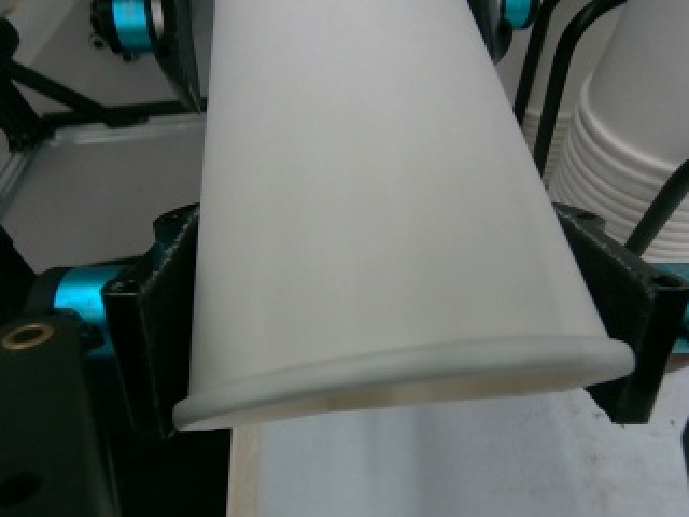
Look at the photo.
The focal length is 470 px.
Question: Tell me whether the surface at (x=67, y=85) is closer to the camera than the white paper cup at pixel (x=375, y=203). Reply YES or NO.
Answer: NO

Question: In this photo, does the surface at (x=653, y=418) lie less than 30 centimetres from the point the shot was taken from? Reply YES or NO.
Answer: YES

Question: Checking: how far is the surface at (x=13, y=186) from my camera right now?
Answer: approximately 146.4 centimetres

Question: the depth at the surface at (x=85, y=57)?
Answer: approximately 201.8 centimetres

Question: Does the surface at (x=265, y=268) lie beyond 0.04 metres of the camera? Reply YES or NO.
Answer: YES

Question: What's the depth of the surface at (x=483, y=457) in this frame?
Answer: approximately 20.1 centimetres

